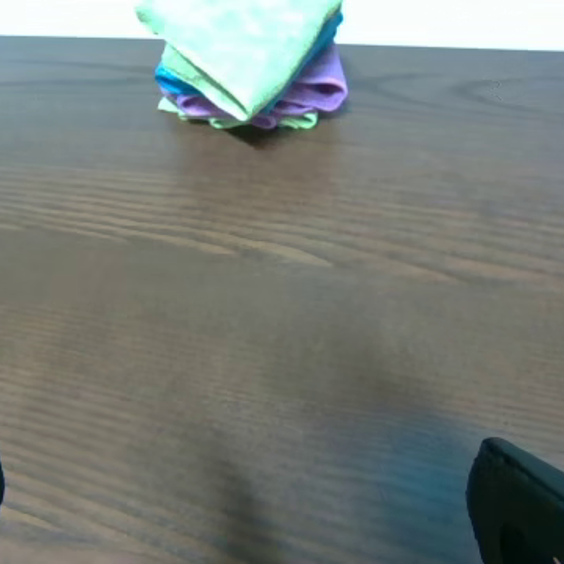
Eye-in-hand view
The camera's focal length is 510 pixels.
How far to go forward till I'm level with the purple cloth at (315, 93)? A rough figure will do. Approximately 38 centimetres.
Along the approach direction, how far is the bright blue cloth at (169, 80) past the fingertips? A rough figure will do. It's 38 centimetres.
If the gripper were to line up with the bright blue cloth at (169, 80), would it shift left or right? Pretty sure it's left.
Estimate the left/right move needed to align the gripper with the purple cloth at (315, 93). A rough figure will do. It comes to 7 centimetres right.
